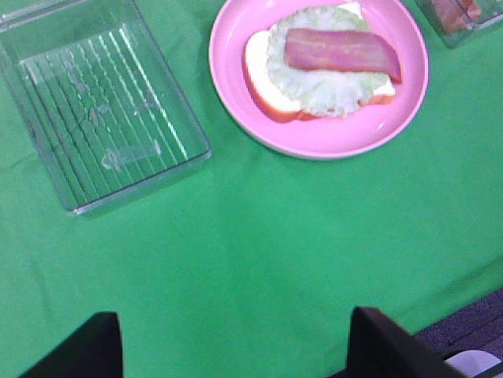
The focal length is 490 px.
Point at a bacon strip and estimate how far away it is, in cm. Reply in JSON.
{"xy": [350, 49], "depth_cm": 47.1}
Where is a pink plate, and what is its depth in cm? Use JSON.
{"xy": [321, 139], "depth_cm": 47.0}
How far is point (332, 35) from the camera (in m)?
0.473
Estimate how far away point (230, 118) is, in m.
0.477
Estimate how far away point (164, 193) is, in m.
0.453
